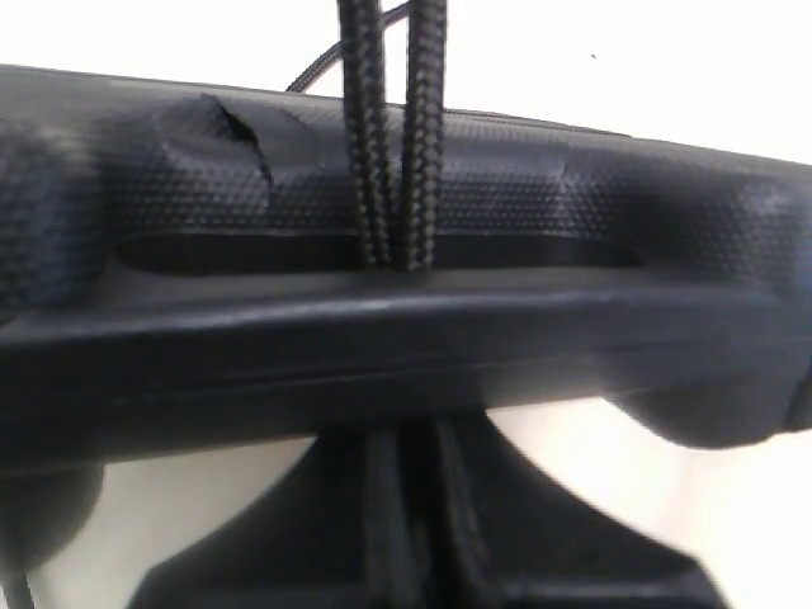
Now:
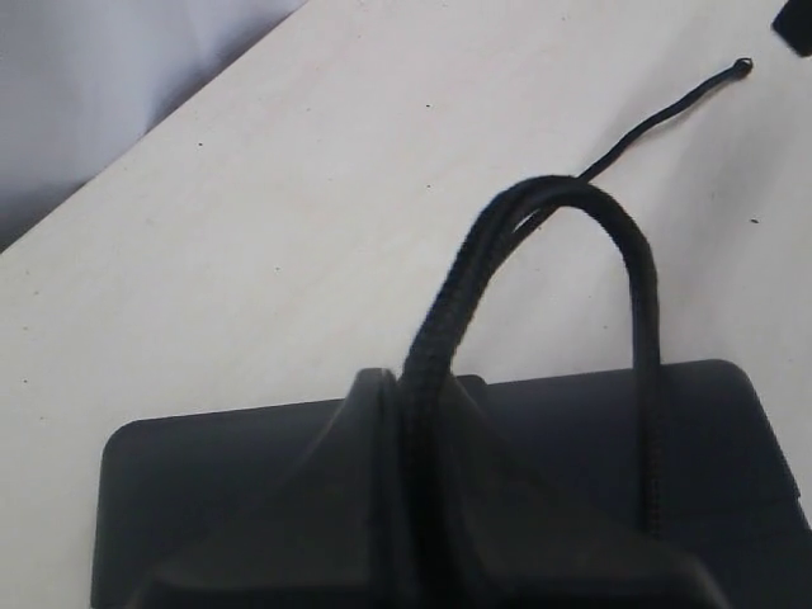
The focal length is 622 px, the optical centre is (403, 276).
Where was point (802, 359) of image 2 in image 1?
hidden
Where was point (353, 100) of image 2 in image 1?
out of view
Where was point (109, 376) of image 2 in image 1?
out of view
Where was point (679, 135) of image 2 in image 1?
out of view
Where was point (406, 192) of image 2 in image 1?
out of view
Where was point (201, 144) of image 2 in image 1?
out of view
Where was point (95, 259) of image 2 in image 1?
out of view
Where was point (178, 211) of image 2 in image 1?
out of view
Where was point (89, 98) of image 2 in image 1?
out of view
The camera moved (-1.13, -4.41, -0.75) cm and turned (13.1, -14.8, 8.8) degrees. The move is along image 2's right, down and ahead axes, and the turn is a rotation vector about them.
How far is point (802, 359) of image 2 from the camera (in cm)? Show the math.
In image 1: hidden, so can't triangulate
Depth ≈ 33.9 cm
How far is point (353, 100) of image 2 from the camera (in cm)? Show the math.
In image 1: out of view, so can't triangulate
Depth ≈ 41.3 cm
